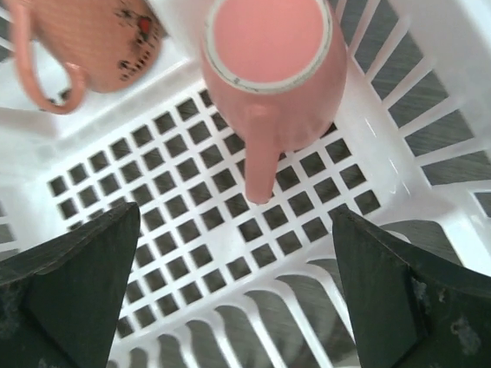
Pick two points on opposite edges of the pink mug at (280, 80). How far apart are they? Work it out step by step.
Actual span: about 6.7 cm
Opposite edges: (215, 104), (346, 57)
Apparent span = sqrt((346 - 215)^2 + (104 - 57)^2) = 139 px
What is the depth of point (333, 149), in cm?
26.2
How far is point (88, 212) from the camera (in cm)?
28.7
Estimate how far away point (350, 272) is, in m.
0.125
